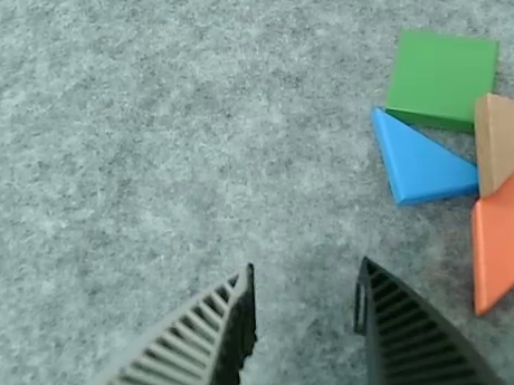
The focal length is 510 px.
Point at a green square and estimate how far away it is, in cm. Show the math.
Location: (441, 70)
Endpoints: (393, 73), (492, 88)
Apparent size = √((492 - 393)² + (88 - 73)²) = 100 px
True size ≈ 3.2 cm
Depth = focal length × true size / apparent size = 510 × 3.2 / 100 = 16.3 cm
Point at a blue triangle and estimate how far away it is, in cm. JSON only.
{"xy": [425, 171], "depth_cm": 15.3}
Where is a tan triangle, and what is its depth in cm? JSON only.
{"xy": [512, 126], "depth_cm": 15.2}
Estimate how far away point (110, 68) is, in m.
0.183
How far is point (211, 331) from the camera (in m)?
0.100
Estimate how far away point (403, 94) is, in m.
0.167
